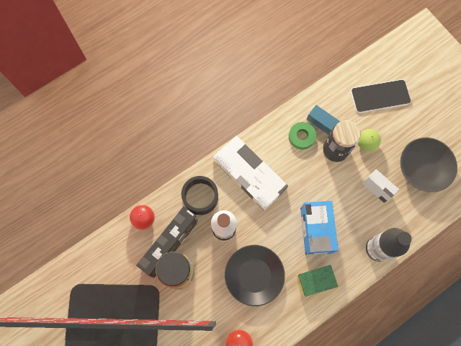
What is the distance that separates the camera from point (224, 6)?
2.197 metres

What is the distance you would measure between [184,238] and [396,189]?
0.545 meters

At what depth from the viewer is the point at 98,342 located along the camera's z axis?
3.912 ft

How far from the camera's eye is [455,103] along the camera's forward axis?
53.94 inches

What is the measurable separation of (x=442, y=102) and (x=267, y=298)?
0.721 metres

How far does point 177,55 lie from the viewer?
7.000 feet

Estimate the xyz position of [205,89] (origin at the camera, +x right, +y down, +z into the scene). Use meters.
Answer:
(-0.105, -0.354, 2.093)

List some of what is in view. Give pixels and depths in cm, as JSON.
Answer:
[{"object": "box", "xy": [168, 241], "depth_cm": 117.9}]

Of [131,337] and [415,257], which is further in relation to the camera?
[415,257]

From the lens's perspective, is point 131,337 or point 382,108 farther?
point 382,108

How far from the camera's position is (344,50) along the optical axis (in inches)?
84.44

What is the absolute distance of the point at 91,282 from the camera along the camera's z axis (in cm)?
123.8

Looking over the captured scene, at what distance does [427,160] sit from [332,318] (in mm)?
798

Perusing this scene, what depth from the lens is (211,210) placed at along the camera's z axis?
128.0cm

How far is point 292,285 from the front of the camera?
1.240 meters

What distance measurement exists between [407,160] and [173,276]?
68.5cm

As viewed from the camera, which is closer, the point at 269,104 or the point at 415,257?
the point at 415,257

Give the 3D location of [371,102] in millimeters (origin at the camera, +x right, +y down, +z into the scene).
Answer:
(386, -192, 1360)
